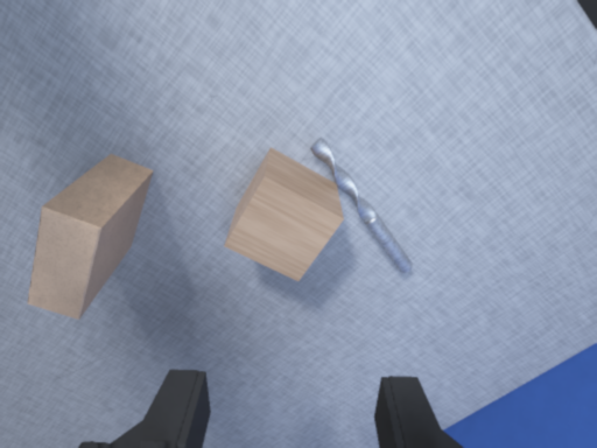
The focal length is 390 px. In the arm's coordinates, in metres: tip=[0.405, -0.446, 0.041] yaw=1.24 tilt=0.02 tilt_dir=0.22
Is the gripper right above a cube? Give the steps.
Cube: at (285, 216)
Where the gripper would land: (295, 235)
Error right in the image ~ -0.005 m
Error up in the image ~ 0.012 m
Image right, in the arm's axes = (cos(yaw), sin(yaw)) = (cos(1.24), sin(1.24)) = (0.325, 0.946)
Image up, in the arm's axes = (-sin(yaw), cos(yaw)) = (-0.946, 0.325)
Move = error right * image right + error up * image up = -0.005 * (0.325, 0.946) + 0.012 * (-0.946, 0.325) = (-0.013, -0.001) m
Target = tip + move = (0.405, -0.446) + (-0.013, -0.001) = (0.392, -0.447) m
Distance to move = sqrt((-0.013)**2 + (-0.001)**2) = 0.013 m
Lined up (within 0.02 m)? 0.013 < 0.02, so yes
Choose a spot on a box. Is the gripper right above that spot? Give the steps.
Box: at (86, 235)
Where the gripper would land: (295, 235)
Error right in the image ~ -0.098 m
Error up in the image ~ 0.013 m
Image right, in the arm's axes = (cos(yaw), sin(yaw)) = (cos(1.24), sin(1.24)) = (0.325, 0.946)
Image up, in the arm's axes = (-sin(yaw), cos(yaw)) = (-0.946, 0.325)
Move = error right * image right + error up * image up = -0.098 * (0.325, 0.946) + 0.013 * (-0.946, 0.325) = (-0.044, -0.088) m
Target = tip + move = (0.405, -0.446) + (-0.044, -0.088) = (0.361, -0.534) m
Distance to move = sqrt((-0.044)**2 + (-0.088)**2) = 0.098 m
Lined up (within 0.02 m)? 0.098 >= 0.02, so no
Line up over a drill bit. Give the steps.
Drill bit: at (363, 208)
Where the gripper would land: (295, 235)
Error right in the image ~ 0.044 m
Error up in the image ~ -0.002 m
Image right, in the arm's axes = (cos(yaw), sin(yaw)) = (cos(1.24), sin(1.24)) = (0.325, 0.946)
Image up, in the arm's axes = (-sin(yaw), cos(yaw)) = (-0.946, 0.325)
Move = error right * image right + error up * image up = 0.044 * (0.325, 0.946) + (-0.002) * (-0.946, 0.325) = (0.016, 0.041) m
Target = tip + move = (0.405, -0.446) + (0.016, 0.041) = (0.421, -0.405) m
Distance to move = sqrt(0.016**2 + 0.041**2) = 0.044 m
Already lined up (within 0.02 m)? 0.044 >= 0.02, so no
